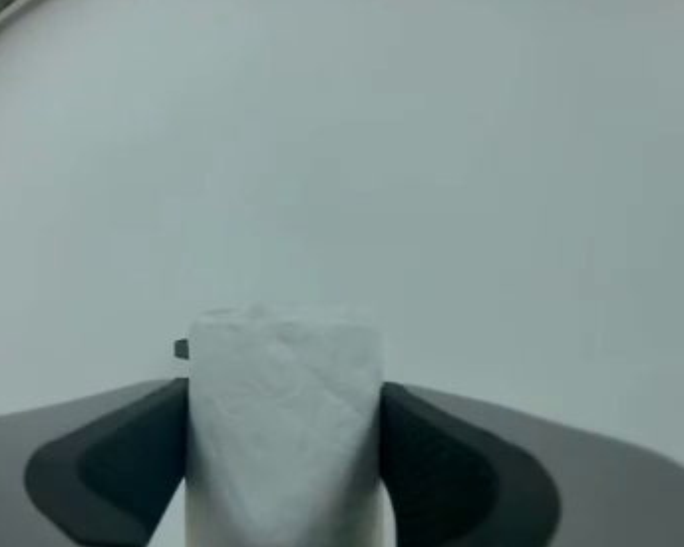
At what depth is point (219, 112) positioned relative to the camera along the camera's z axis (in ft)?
1.585

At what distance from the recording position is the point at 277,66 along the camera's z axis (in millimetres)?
486

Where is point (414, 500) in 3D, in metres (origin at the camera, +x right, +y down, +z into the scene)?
(0.026, 0.073, 0.089)

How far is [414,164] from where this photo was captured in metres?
0.452

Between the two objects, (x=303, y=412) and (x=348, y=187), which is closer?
(x=303, y=412)

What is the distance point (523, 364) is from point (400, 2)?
2.320 feet

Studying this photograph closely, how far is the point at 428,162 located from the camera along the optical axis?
17.75 inches

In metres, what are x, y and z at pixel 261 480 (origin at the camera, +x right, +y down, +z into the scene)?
(-0.024, 0.070, 0.089)

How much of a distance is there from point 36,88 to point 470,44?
1.267 metres

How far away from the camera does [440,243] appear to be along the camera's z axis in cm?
44.5

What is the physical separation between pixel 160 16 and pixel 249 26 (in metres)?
0.319

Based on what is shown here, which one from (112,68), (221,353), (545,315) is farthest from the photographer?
(112,68)

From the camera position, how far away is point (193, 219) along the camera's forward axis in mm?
468

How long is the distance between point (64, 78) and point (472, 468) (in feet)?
3.790

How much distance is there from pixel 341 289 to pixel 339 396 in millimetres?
351

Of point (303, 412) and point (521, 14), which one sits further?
point (521, 14)

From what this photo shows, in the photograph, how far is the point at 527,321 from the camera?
43.6 centimetres

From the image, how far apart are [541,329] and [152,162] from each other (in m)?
0.739

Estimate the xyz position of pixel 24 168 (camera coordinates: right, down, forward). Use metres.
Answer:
(-0.883, -0.277, 0.522)

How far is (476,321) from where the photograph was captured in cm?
43.9

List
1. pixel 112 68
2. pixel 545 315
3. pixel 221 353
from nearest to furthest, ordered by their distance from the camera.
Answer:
pixel 221 353 < pixel 545 315 < pixel 112 68

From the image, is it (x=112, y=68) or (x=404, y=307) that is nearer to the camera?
(x=404, y=307)

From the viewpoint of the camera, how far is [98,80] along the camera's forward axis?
527 millimetres
